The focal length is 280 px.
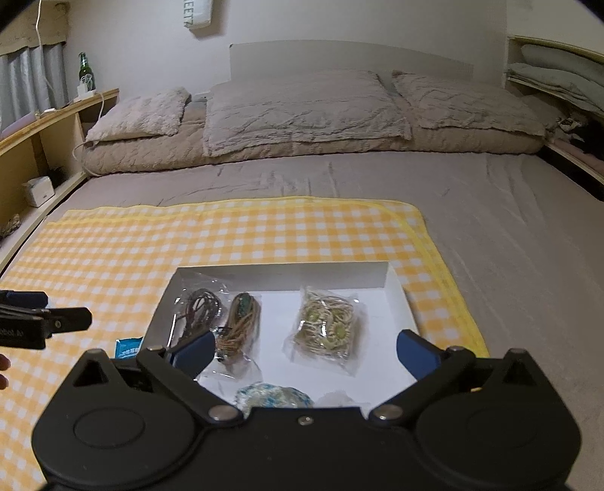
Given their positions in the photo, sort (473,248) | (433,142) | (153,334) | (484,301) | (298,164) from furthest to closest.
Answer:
(433,142), (298,164), (473,248), (484,301), (153,334)

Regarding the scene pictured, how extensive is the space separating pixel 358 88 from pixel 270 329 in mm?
913

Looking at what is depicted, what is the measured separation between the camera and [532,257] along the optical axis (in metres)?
0.44

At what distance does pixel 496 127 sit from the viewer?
0.84 m

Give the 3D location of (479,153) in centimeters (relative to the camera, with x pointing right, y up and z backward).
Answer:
(66.2, 41.8, -87.5)

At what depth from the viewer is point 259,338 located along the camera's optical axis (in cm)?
34.5

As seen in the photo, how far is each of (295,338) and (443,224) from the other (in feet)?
1.34

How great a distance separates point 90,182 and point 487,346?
47.26 inches

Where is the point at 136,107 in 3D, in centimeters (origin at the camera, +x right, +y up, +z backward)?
(-61.5, 55.7, -75.4)

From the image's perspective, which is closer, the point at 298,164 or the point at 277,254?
the point at 277,254

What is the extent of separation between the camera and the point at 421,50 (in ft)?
3.04

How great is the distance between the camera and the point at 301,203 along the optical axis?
59.8 cm

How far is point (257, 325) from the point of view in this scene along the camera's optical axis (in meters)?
0.36

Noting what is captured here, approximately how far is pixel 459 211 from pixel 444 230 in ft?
0.35

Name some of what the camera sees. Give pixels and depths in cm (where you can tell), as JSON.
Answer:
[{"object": "grey bed", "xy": [490, 226], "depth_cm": 53.0}, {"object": "green bottle", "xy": [85, 71]}, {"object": "white box", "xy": [287, 277], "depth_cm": 39.6}, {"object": "dark cord bag", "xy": [197, 306]}, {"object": "wooden shelf", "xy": [38, 128]}, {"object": "yellow checked cloth", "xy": [226, 235], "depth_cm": 52.4}]

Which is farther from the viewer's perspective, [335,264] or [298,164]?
[298,164]

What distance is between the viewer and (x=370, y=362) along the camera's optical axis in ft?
1.03

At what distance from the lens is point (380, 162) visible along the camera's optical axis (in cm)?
79.3
